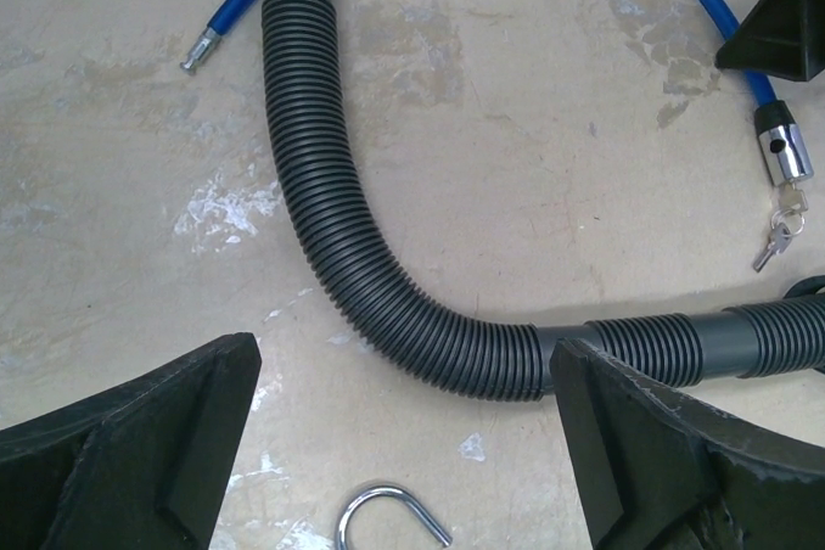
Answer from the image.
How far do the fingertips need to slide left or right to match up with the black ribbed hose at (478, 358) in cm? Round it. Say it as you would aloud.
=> right by three centimetres
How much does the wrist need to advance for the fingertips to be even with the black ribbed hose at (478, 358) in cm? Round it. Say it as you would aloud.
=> eight centimetres
